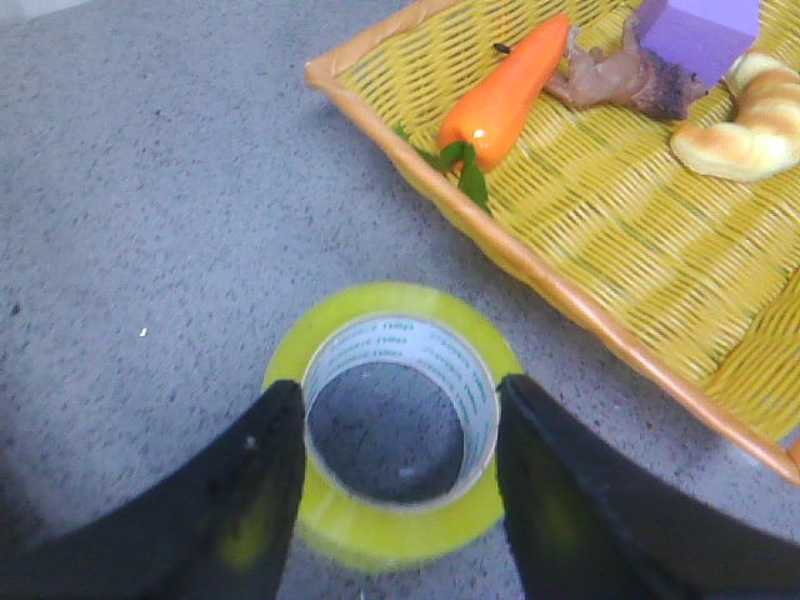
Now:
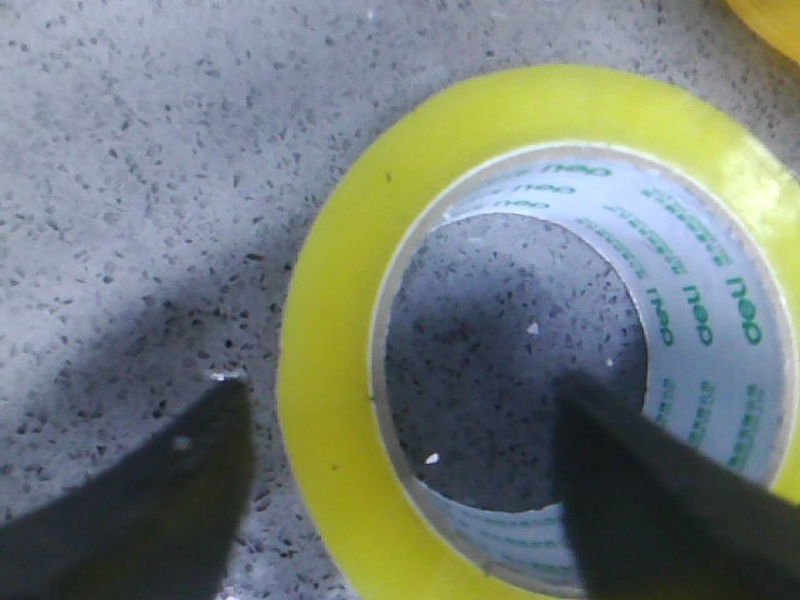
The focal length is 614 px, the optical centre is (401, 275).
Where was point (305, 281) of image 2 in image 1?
[277, 369]
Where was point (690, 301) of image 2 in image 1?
[468, 394]
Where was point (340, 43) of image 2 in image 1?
[299, 286]
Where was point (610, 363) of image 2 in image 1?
[443, 440]
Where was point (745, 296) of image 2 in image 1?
[478, 380]
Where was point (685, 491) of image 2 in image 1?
on the gripper
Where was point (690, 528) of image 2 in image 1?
on the gripper
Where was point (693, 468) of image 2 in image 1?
on the gripper
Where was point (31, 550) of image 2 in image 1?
on the gripper
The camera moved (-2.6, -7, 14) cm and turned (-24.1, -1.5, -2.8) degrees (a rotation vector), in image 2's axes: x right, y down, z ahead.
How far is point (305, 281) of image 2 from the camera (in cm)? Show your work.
Match in image 1: (277, 369)
Lens distortion: small
Corrected for the turn = (277, 369) rotated by (24.1, 1.5, 2.8) degrees = (293, 100)
Disparity in y = 100 − 281 = -181 px
Pixels from centre = 100 − 275 = -175 px
Depth = (focal length × move down − pixels from centre × move ahead) ÷ disparity = (614 × (-7) − (-175) × 14) ÷ (-181) = (-4298 − (-2450)) ÷ (-181) = -1848 ÷ (-181) = 10.2 cm
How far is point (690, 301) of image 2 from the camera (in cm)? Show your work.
Match in image 1: (468, 394)
Lens distortion: small
Corrected for the turn = (468, 394) rotated by (24.1, 1.5, 2.8) degrees = (486, 135)
Disparity in x = 486 − 690 = -204 px
Pixels from centre = 486 − 401 = 85 px
Depth = (focal length × move right − pixels from centre × move ahead) ÷ disparity = (614 × (-2.6) − 85 × 14) ÷ (-204) = (-1596.4 − 1190) ÷ (-204) = -2786.4 ÷ (-204) = 13.7 cm
